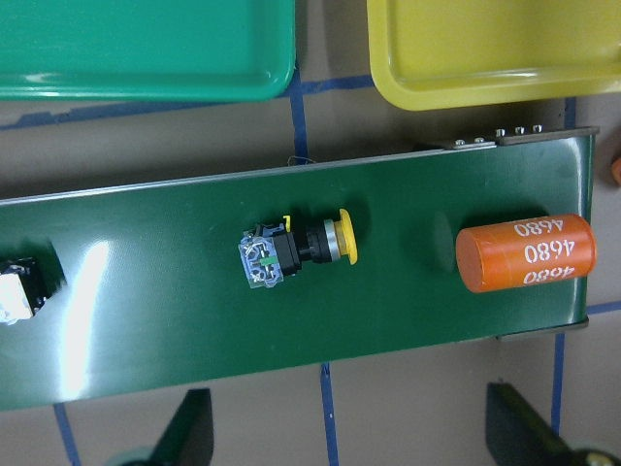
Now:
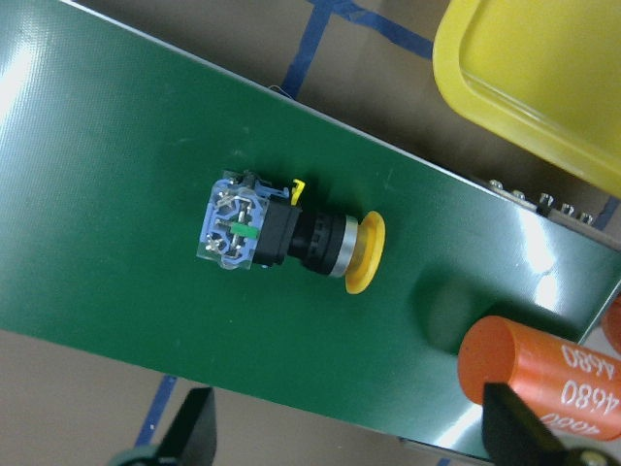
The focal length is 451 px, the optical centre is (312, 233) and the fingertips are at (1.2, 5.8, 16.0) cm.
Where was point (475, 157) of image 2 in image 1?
[448, 126]
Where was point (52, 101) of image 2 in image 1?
[134, 244]
